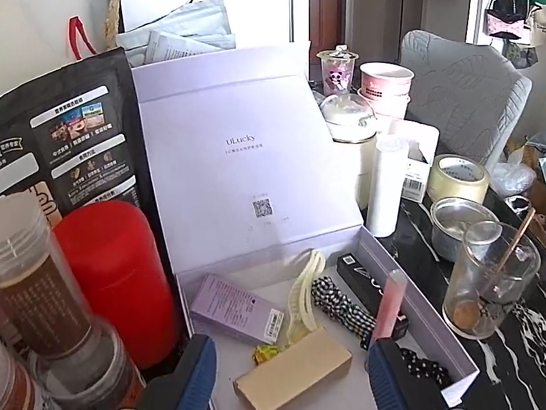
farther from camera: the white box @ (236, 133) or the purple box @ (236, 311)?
white box
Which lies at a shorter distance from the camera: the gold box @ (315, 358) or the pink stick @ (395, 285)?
pink stick
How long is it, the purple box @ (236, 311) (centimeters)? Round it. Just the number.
9
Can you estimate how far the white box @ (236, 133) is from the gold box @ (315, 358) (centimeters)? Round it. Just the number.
27
